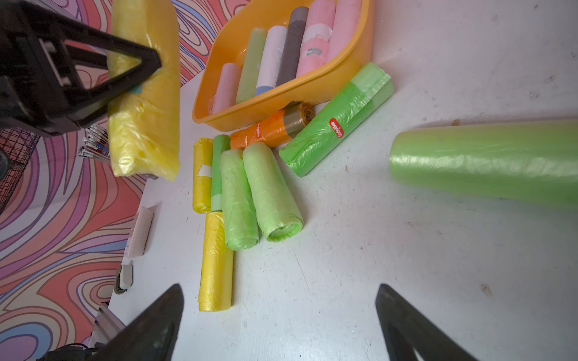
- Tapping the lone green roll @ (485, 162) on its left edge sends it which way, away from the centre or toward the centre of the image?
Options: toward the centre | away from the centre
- away from the centre
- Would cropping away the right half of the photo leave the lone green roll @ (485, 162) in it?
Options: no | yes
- no
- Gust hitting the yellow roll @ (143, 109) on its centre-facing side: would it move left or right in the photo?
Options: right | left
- left
